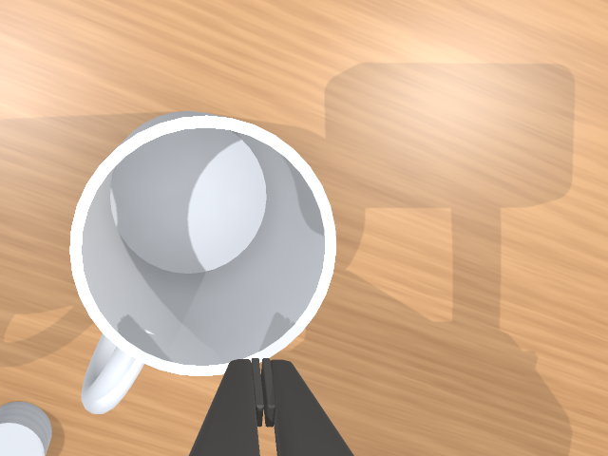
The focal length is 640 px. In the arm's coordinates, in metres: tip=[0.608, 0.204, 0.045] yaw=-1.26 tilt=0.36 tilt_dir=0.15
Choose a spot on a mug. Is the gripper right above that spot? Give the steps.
Mug: pixel (198, 251)
Where the gripper would land: (213, 243)
Gap right in the image ~ -0.006 m
Gap up in the image ~ -0.003 m
Image right, in the arm's axes = (cos(yaw), sin(yaw)) = (cos(-1.26), sin(-1.26)) = (0.306, -0.952)
Image up, in the arm's axes = (-sin(yaw), cos(yaw)) = (0.952, 0.306)
Move = gap right * image right + gap up * image up = -0.006 * (0.306, -0.952) + (-0.003) * (0.952, 0.306) = (-0.005, 0.005) m
Goal = tip + move = (0.608, 0.204) + (-0.005, 0.005) = (0.603, 0.209) m
Length of the move = sqrt((-0.005)**2 + 0.005**2) = 0.007 m
Lined up (within 0.02 m)? 0.007 < 0.02, so yes
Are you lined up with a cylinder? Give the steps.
Cylinder: pixel (15, 431)
Where the gripper would land: (213, 243)
Gap right in the image ~ -0.080 m
Gap up in the image ~ -0.074 m
Image right, in the arm's axes = (cos(yaw), sin(yaw)) = (cos(-1.26), sin(-1.26)) = (0.306, -0.952)
Image up, in the arm's axes = (-sin(yaw), cos(yaw)) = (0.952, 0.306)
Move = gap right * image right + gap up * image up = -0.080 * (0.306, -0.952) + (-0.074) * (0.952, 0.306) = (-0.095, 0.054) m
Goal = tip + move = (0.608, 0.204) + (-0.095, 0.054) = (0.513, 0.258) m
Length of the move = sqrt((-0.095)**2 + 0.054**2) = 0.109 m
Lined up (within 0.02 m)? 0.109 >= 0.02, so no
